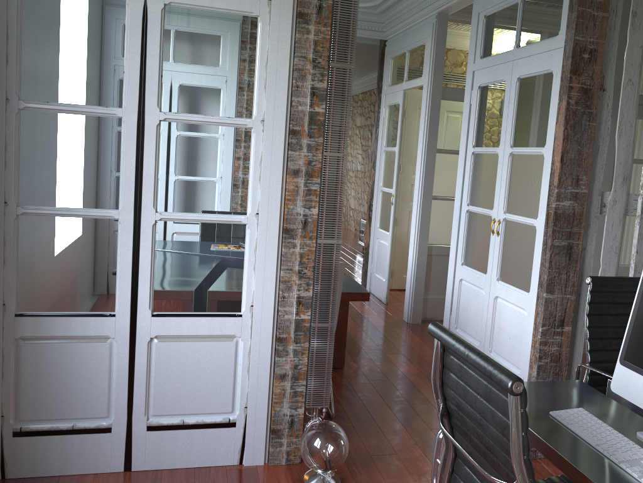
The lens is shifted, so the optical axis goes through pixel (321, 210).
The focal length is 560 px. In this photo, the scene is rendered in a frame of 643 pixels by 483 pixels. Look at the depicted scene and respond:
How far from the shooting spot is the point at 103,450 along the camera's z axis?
2.47 m

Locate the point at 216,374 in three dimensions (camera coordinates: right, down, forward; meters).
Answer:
(-0.48, 0.76, 2.57)

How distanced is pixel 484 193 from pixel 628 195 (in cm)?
115

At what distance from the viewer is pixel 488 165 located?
12.9 ft

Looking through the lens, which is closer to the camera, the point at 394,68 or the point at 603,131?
the point at 603,131

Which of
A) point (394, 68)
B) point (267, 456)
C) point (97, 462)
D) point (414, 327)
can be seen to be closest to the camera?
point (97, 462)

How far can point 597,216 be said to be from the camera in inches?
112

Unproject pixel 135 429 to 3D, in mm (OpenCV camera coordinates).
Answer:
(-836, 982, 2498)

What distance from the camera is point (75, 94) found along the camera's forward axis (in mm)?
2303

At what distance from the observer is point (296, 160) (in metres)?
2.51

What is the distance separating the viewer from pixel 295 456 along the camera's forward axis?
2662 mm

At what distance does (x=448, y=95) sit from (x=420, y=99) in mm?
1177

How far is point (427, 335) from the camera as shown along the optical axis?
4808 mm

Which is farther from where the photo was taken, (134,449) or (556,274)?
(556,274)

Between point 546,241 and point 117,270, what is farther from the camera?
point 546,241

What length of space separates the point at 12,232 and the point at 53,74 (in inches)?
26.3

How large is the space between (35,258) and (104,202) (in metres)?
0.36

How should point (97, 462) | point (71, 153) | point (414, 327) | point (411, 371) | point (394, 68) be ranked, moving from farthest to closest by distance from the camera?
point (394, 68) → point (414, 327) → point (411, 371) → point (97, 462) → point (71, 153)

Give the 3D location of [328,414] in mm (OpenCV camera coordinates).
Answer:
(38, 1172, 3193)

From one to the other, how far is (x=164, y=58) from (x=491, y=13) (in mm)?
2582

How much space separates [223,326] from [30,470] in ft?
3.34

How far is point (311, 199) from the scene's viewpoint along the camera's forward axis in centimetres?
254

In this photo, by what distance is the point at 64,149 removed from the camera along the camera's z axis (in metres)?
2.32
